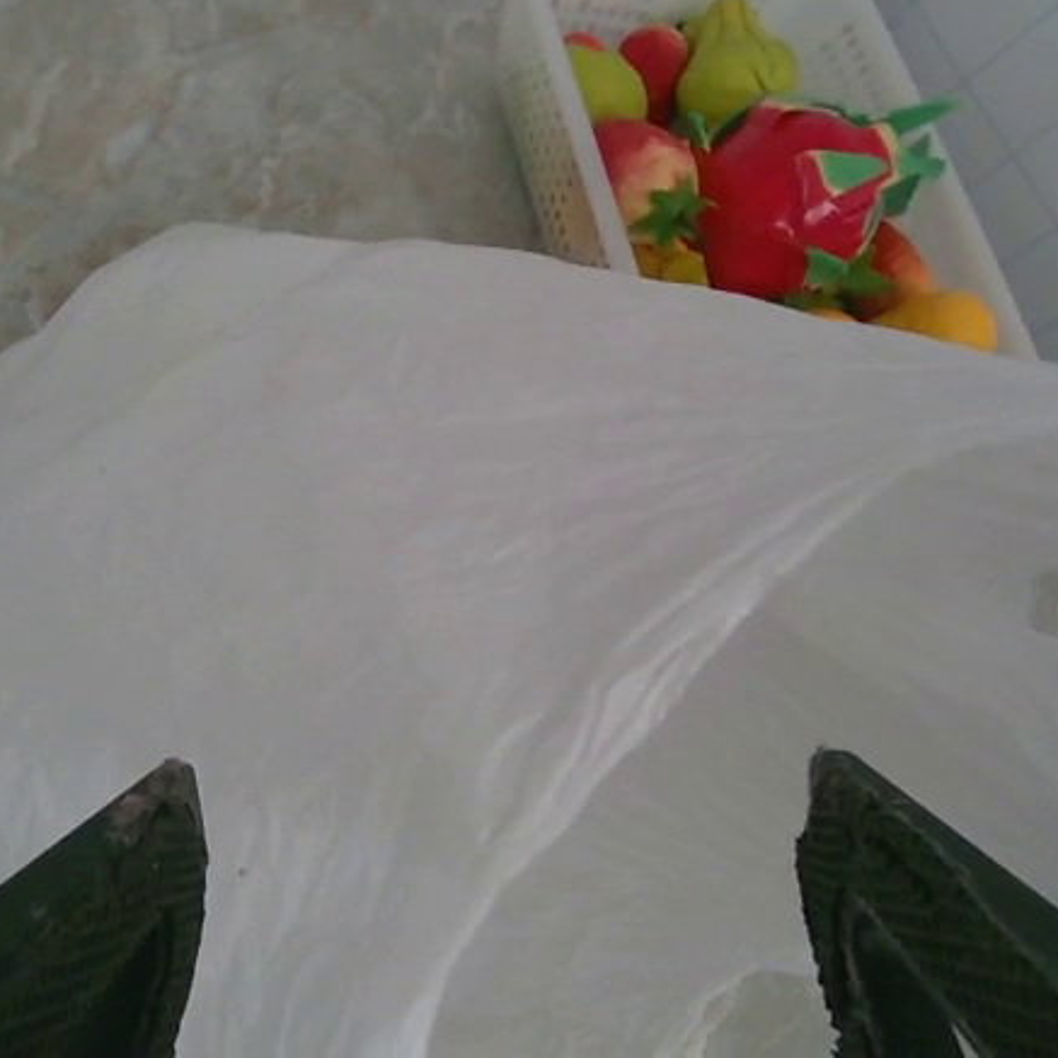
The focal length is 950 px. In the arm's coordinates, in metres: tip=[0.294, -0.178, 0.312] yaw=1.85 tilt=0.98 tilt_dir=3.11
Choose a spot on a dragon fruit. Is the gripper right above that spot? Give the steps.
Dragon fruit: at (797, 180)
Spot straight below the gripper: (159, 892)
Offset right in the picture ≈ 0.230 m
Offset up in the picture ≈ 0.308 m
Picture right, in the arm's axes = (cos(yaw), sin(yaw)) = (cos(1.85), sin(1.85)) = (-0.276, 0.961)
Picture up, in the arm's axes = (-sin(yaw), cos(yaw)) = (-0.961, -0.276)
Move = offset right · picture right + offset up · picture up = 0.230 · (-0.276, 0.961) + 0.308 · (-0.961, -0.276) = (-0.359, 0.136) m
New position = tip + move = (0.294, -0.178) + (-0.359, 0.136) = (-0.065, -0.042) m
Length of the move = √((-0.359)² + 0.136²) = 0.384 m
Lined up (within 0.02 m)? 0.384 ≥ 0.02, so no
